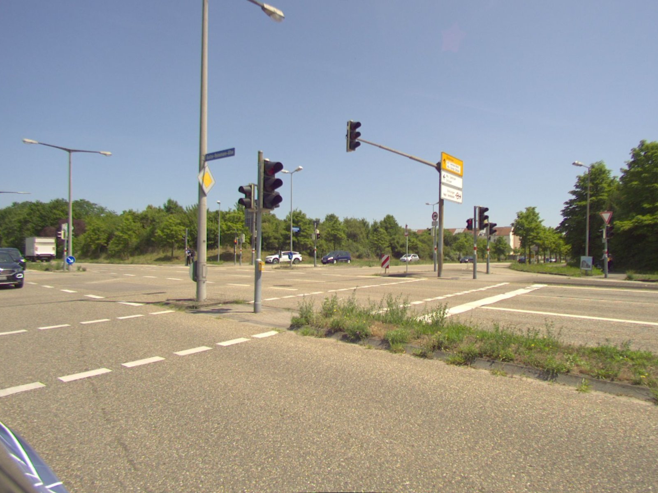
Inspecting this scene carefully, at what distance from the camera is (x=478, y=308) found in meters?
10.0

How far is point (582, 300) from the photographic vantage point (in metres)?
11.3

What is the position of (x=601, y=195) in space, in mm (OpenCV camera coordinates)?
(27077, -4927, 39674)

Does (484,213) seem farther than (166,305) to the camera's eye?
Yes

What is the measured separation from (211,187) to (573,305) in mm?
10179

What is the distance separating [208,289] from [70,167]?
72.9 feet

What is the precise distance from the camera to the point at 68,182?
101 ft

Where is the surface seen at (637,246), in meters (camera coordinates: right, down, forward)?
(23.31, -0.02, 30.08)

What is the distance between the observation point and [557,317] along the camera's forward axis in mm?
8670

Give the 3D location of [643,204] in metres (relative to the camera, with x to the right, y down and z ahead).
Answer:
(23.46, -3.03, 29.60)

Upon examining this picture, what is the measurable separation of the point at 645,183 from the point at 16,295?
39858 mm

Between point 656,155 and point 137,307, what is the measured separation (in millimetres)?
35923

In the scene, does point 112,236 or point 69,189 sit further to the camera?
point 112,236

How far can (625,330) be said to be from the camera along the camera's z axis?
23.5ft

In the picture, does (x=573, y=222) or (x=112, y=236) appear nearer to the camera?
(x=573, y=222)

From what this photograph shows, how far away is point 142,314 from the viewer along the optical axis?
389 inches

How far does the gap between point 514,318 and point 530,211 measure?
3978 cm

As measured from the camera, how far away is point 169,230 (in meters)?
59.1

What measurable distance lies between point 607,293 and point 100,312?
49.4 feet

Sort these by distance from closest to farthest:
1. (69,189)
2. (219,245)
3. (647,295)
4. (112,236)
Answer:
(647,295)
(69,189)
(219,245)
(112,236)

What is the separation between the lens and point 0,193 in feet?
176

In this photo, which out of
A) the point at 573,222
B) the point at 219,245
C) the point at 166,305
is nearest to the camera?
the point at 166,305

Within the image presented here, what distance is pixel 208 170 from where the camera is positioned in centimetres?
1153
